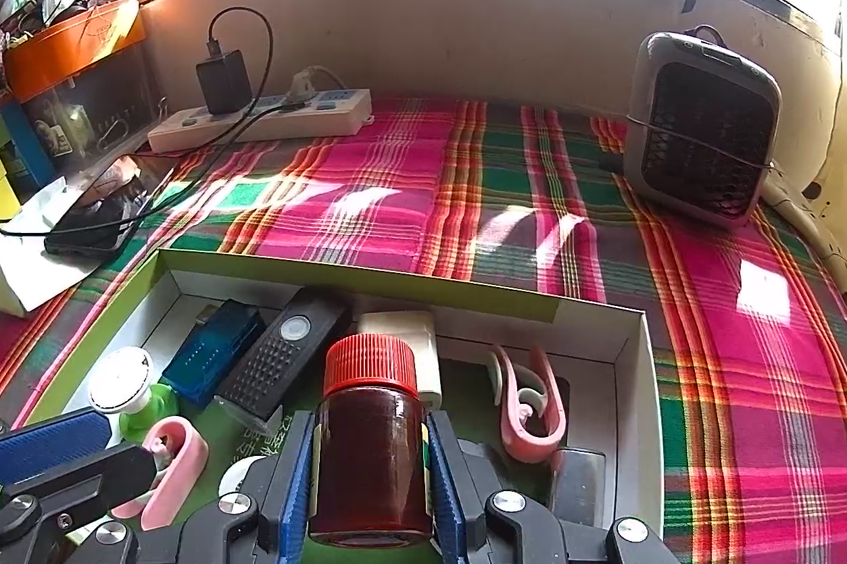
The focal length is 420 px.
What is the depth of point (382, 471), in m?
0.09
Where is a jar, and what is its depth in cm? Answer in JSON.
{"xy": [370, 444], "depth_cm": 9.8}
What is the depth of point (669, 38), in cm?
17.2
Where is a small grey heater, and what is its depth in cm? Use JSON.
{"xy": [693, 151], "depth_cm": 20.1}
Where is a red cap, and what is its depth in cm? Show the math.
Position in the image: (366, 358)
Edges: (325, 365), (414, 365)
Apparent size = 414 − 325 = 89 px
Physical size ≈ 2.5 cm
Depth = focal length × physical size ÷ apparent size = 420 × 2.5 ÷ 89 = 11.8 cm
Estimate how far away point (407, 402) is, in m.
0.11
